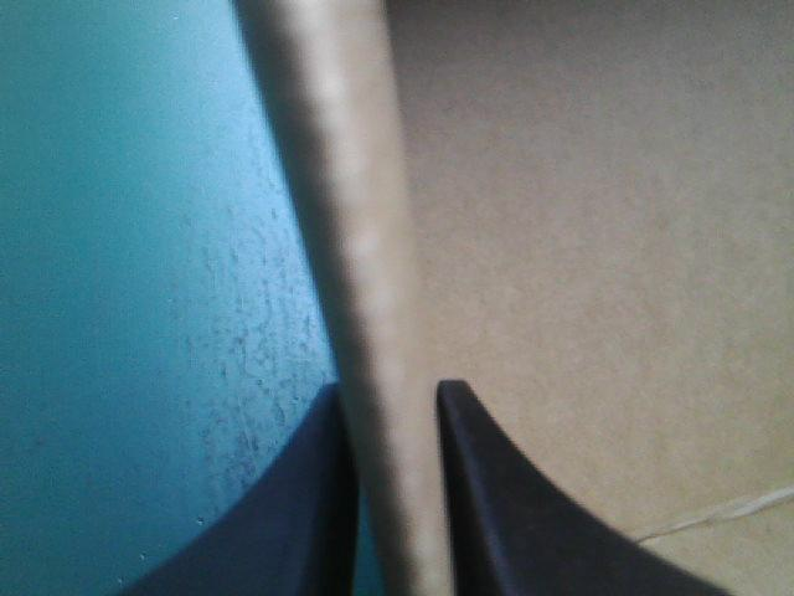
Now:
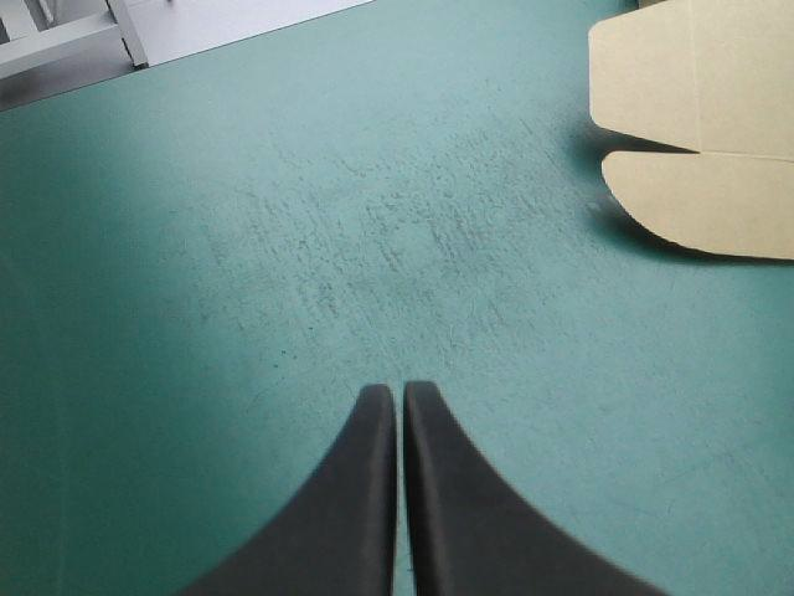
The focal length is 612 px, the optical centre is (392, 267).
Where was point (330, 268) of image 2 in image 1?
[265, 407]
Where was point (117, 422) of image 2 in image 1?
out of view
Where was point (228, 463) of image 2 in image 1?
out of view
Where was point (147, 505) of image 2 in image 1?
out of view
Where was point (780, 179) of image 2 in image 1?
out of view
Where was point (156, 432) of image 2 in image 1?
out of view
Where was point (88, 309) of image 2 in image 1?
out of view
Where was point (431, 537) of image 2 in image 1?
on the gripper
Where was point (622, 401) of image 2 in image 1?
out of view
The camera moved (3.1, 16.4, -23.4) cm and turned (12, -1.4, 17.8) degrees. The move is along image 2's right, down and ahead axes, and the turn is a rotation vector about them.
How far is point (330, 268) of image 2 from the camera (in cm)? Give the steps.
In image 1: (265, 407)
Lens distortion: small
Without the rotation = (265, 407) rotated by (-12, 1.4, -17.8) degrees = (344, 581)
Disparity in y = 581 - 268 = 313 px
Pixels from centre = 581 - 267 = 314 px
Depth = (focal length * move down - pixels from centre * move ahead) / disparity = (612 * 16.4 - 314 * (-23.4)) / 313 = (10036.8 - (-7347.6)) / 313 = 17384.4 / 313 = 55.5 cm
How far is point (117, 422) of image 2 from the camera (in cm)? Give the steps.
In image 1: out of view, so can't triangulate
Depth ~ 47.5 cm
